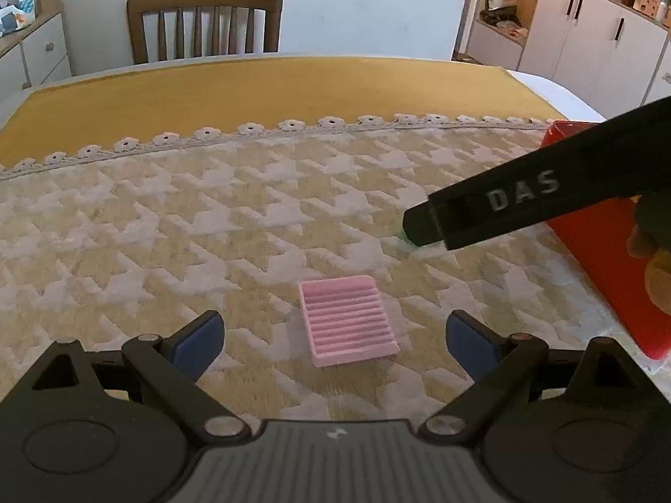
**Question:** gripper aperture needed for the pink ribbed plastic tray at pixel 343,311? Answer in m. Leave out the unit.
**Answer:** 0.038

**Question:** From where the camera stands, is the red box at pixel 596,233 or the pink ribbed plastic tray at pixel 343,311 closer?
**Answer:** pink ribbed plastic tray

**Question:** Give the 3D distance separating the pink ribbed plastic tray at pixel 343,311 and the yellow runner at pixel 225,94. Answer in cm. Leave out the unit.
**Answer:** 26.1

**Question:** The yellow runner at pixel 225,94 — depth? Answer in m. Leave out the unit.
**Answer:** 0.343

